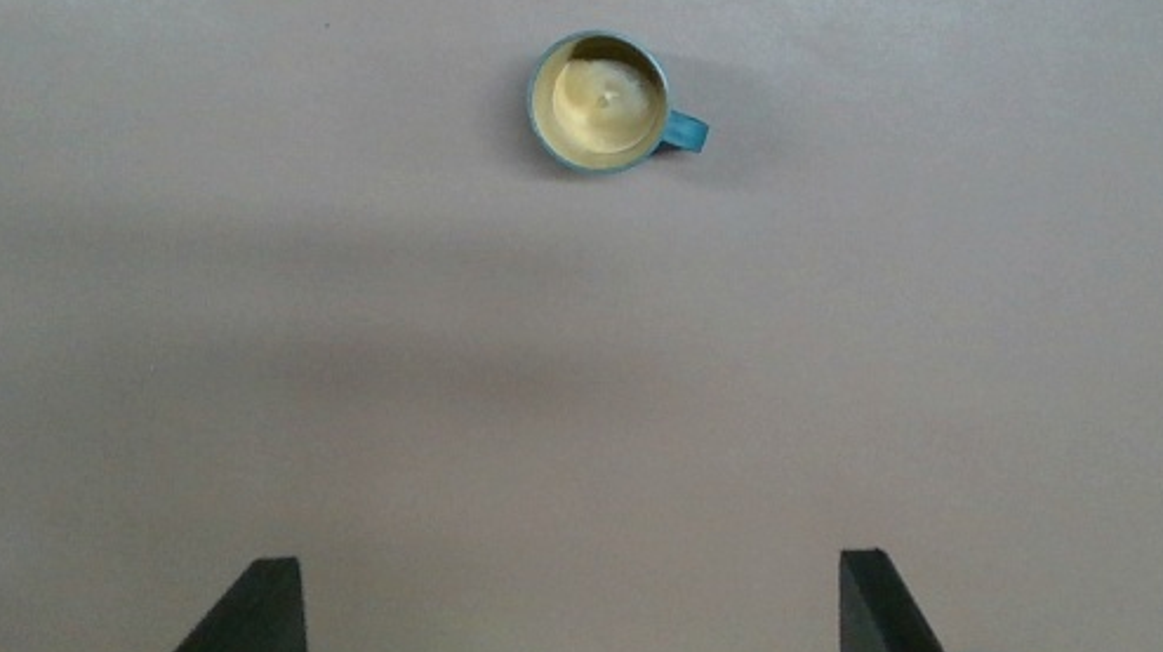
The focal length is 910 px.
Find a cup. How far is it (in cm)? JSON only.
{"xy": [601, 111], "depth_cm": 61.7}
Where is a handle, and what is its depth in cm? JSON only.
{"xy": [686, 130], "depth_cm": 58.3}
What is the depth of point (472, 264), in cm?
63.9
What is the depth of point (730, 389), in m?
0.647
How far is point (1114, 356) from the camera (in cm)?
63.4
